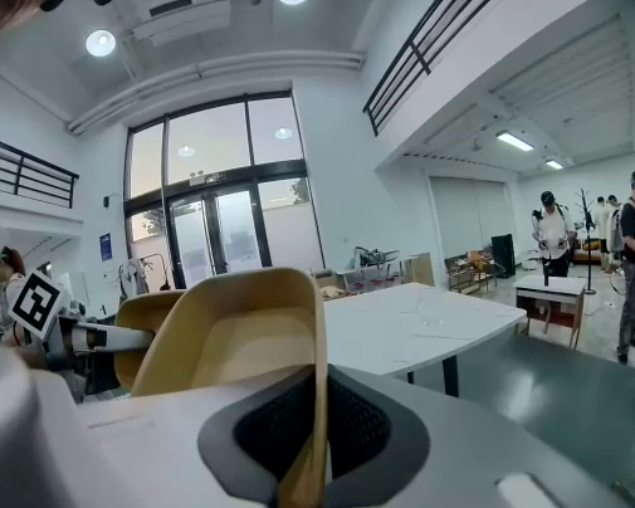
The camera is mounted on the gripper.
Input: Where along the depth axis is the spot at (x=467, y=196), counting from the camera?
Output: Approx. 3664 millimetres.
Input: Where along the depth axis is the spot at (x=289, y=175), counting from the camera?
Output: Approx. 3261 millimetres.
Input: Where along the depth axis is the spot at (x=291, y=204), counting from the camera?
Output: Approx. 3261 millimetres.
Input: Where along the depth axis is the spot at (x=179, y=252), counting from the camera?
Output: Approx. 2899 millimetres.
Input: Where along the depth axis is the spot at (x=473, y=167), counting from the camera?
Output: Approx. 3632 millimetres.
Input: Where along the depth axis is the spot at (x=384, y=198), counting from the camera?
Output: Approx. 3212 millimetres.
